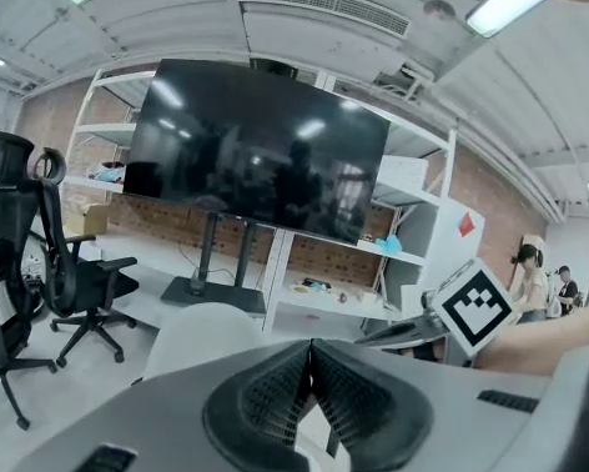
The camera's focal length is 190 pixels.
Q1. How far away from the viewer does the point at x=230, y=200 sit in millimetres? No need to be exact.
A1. 837 mm.

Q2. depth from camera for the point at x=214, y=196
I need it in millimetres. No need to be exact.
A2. 825 mm.

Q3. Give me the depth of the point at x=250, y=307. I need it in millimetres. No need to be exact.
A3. 845 mm.

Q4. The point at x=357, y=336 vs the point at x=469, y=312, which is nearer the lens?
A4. The point at x=469, y=312.

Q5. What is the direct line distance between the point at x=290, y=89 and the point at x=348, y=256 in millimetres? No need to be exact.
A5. 1420 mm.

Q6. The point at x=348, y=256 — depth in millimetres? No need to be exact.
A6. 1746 mm.

